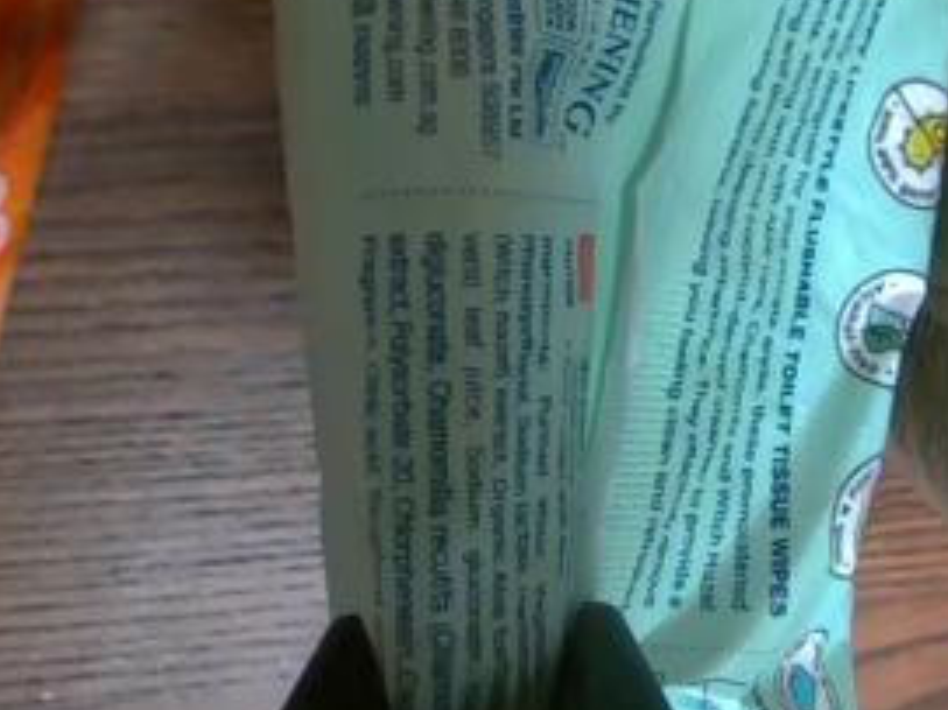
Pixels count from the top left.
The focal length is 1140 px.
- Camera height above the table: 14.6 cm
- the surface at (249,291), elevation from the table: 0.0 cm
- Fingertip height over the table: 6.8 cm
